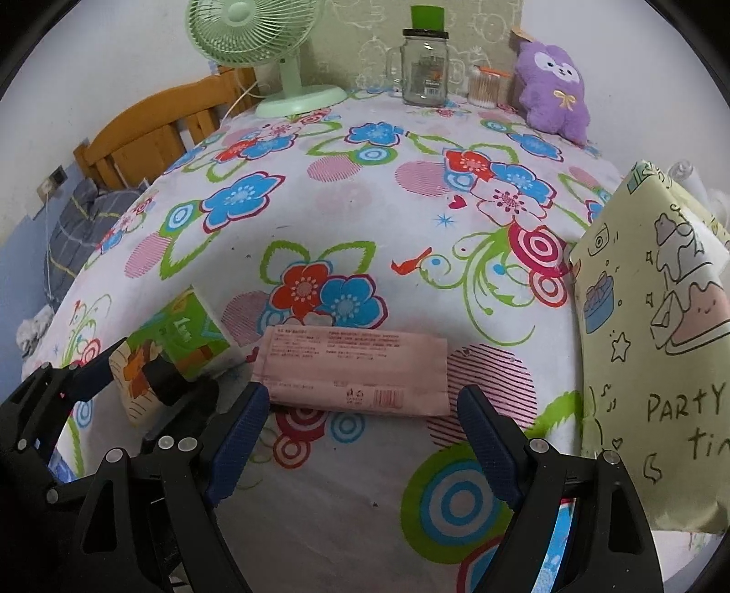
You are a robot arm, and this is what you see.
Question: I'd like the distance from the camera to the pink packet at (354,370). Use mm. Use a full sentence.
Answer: The depth of the pink packet at (354,370) is 124 millimeters.

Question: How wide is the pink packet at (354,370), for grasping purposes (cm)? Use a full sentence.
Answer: From the image, the width of the pink packet at (354,370) is estimated at 3.9 centimeters.

